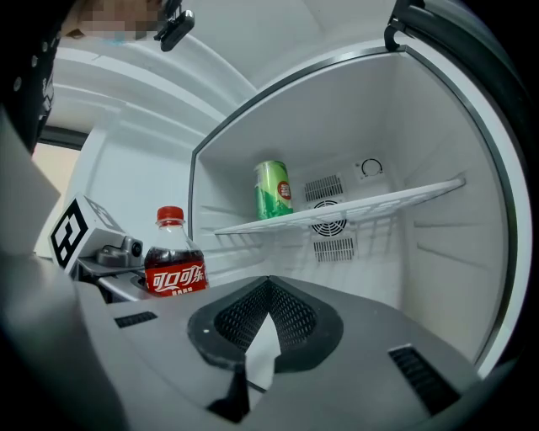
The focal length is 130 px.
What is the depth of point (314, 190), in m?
0.29
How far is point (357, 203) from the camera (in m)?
0.10
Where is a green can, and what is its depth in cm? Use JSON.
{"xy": [274, 189], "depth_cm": 20.2}
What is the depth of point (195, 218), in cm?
20.2
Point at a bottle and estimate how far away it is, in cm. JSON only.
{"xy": [174, 268], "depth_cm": 8.5}
